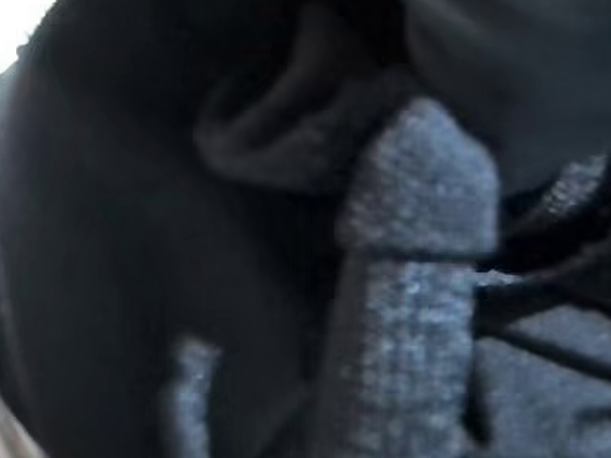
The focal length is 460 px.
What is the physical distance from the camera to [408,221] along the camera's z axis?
0.065 m

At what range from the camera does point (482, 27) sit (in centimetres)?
6.3

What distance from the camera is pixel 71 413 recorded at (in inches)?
3.46

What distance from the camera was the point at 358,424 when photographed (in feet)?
0.231

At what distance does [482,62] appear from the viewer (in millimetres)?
65

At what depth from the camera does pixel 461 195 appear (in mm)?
66

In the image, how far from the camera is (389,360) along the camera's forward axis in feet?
0.220

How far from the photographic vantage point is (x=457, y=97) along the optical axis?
2.65 inches

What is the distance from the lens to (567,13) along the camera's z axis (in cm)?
6.5
